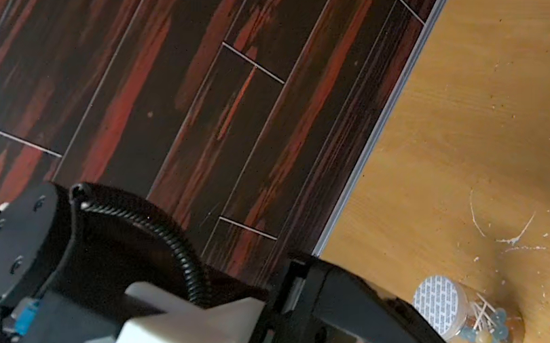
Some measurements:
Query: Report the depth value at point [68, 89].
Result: about 64.9 centimetres
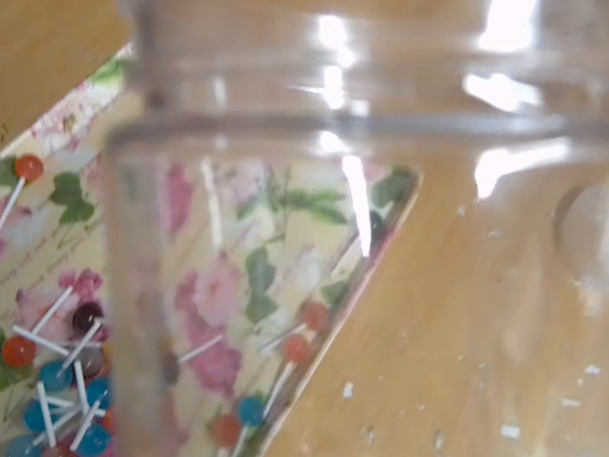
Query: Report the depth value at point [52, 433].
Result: about 27.0 centimetres
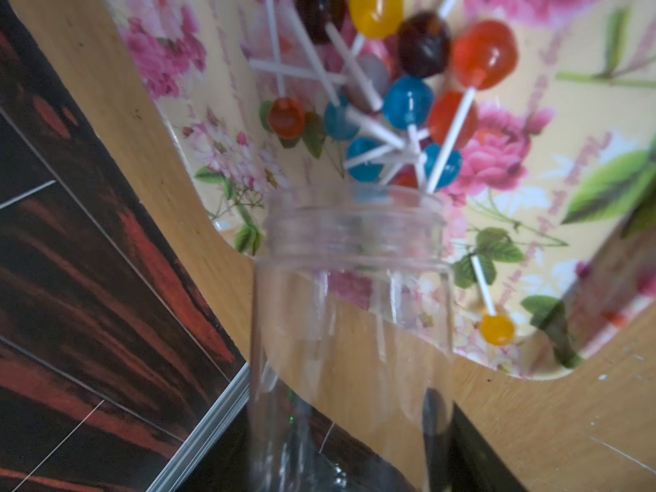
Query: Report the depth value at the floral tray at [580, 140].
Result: about 6.9 centimetres
